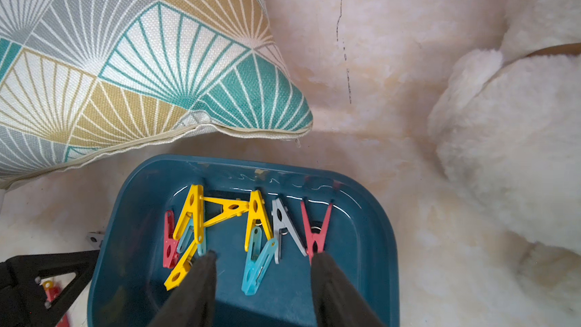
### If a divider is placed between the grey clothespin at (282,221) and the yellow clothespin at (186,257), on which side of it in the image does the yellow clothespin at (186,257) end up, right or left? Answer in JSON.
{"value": "left"}

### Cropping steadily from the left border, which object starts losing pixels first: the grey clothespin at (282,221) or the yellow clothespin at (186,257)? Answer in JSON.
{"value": "the yellow clothespin"}

